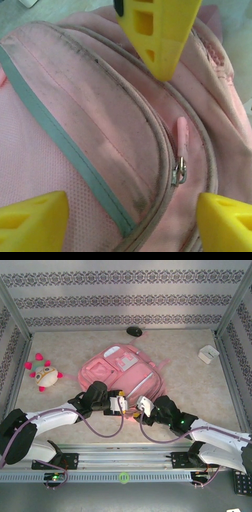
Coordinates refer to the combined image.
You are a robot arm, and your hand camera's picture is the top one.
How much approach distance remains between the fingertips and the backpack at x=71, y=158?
Roughly 1.0 in.
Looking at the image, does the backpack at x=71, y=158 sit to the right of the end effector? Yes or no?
no
